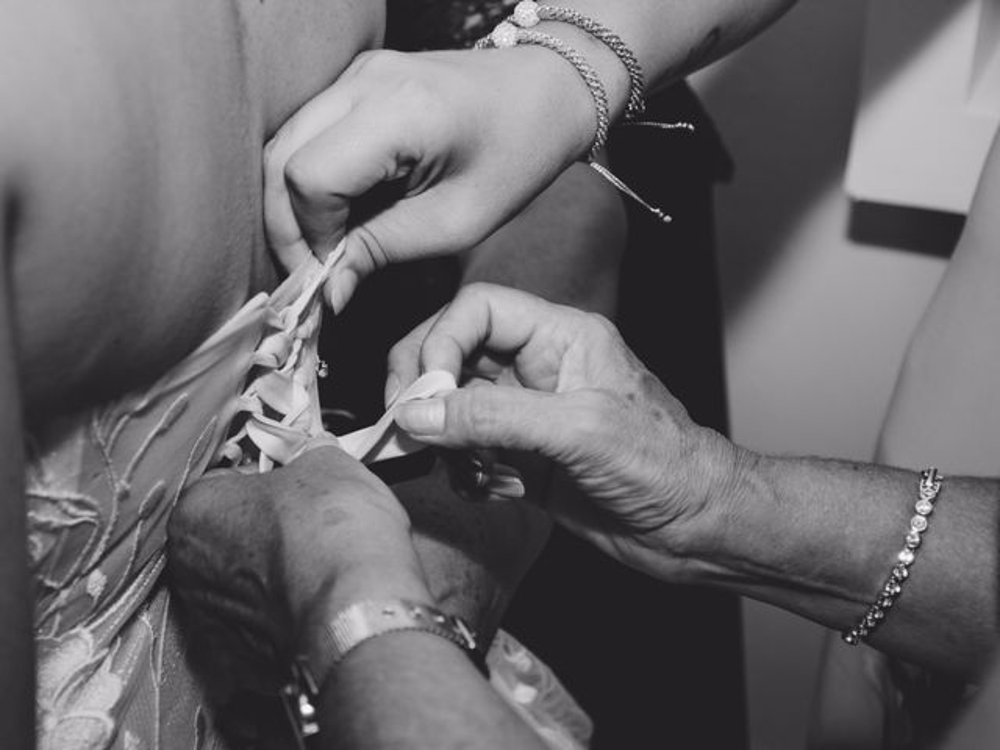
Question: Let me know the depth of the beaded silver bracelet at (902, 560).
A: 28.2cm B: 60.4cm C: 13.2cm D: 6.2cm
Answer: B: 60.4cm

Question: Straight-line distance, the beaded silver bracelet at (902, 560) to the wristwatch at (360, 633)?
A: 24.0cm B: 6.6cm C: 12.6cm D: 3.5cm
Answer: A: 24.0cm

Question: Estimate depth: pixel (10, 66).
A: 42.0cm B: 64.8cm
Answer: A: 42.0cm

